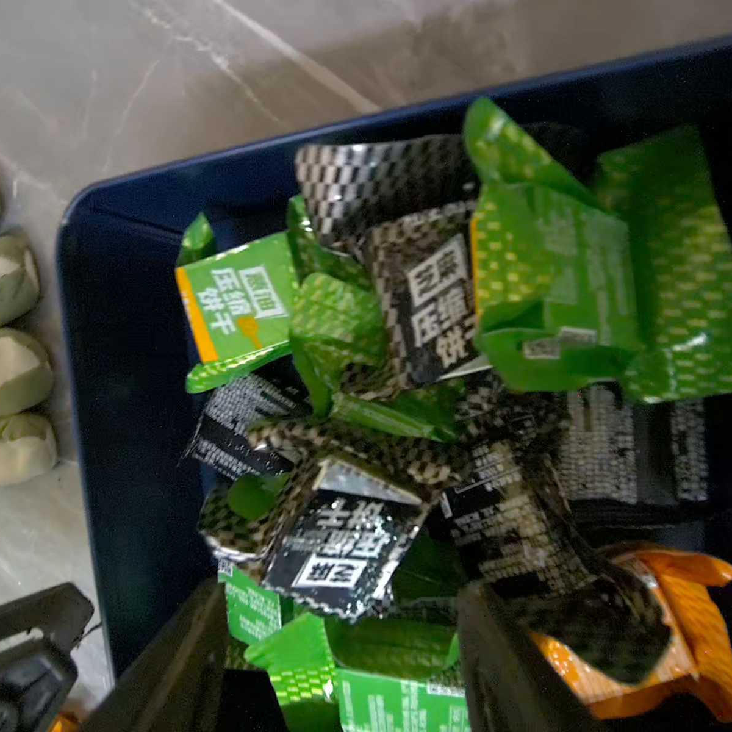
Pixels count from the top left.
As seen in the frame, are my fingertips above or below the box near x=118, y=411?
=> The fingertips appear below the box near x=118, y=411 in the frame.
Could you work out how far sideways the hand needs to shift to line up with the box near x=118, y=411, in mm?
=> 74 millimetres left to line up with the box near x=118, y=411.
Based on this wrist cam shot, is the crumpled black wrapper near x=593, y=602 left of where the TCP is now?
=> No.
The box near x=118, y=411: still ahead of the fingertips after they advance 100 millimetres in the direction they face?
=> No.
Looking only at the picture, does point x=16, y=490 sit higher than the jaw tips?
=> Yes.
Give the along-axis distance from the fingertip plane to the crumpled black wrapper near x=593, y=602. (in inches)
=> 0.3 inches or so.
